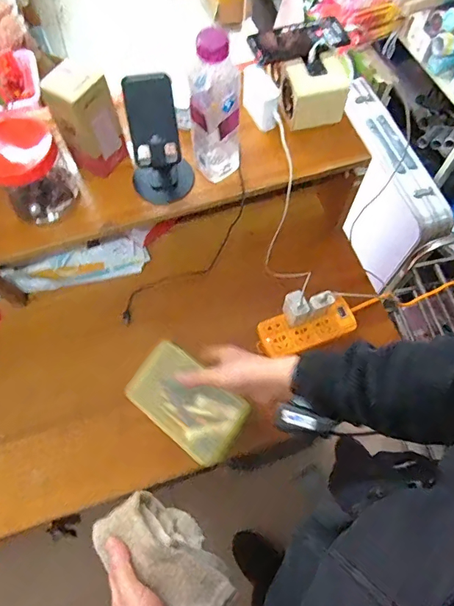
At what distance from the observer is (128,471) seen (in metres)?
0.704

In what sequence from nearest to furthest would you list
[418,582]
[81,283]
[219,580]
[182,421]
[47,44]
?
[418,582] < [219,580] < [182,421] < [81,283] < [47,44]

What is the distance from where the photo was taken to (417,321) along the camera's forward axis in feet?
4.174

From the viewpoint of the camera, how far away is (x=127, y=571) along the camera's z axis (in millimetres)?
474

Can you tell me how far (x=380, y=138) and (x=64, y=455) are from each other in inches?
45.36

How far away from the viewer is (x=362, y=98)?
4.266 feet

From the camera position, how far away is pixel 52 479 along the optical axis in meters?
0.684

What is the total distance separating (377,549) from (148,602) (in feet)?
0.880

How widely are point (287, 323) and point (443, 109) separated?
3.010 ft

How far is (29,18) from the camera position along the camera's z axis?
7.475ft

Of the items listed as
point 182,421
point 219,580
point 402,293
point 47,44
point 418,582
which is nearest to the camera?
point 418,582

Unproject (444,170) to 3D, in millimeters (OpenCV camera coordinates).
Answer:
(634, -385, 1261)

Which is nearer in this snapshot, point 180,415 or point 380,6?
point 180,415

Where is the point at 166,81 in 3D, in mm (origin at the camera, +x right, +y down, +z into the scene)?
(-80, -293, 570)

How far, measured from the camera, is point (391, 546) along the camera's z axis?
315mm

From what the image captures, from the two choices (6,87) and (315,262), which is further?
(6,87)

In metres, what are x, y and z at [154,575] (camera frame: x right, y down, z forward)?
(-0.079, 0.298, 0.472)

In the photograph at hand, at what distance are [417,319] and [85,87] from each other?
107.4 cm

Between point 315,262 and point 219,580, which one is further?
point 315,262

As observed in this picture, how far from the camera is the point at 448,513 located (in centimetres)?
29.0

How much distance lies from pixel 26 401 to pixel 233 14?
8.017 ft

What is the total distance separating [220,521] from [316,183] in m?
1.114

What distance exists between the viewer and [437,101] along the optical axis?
1244mm
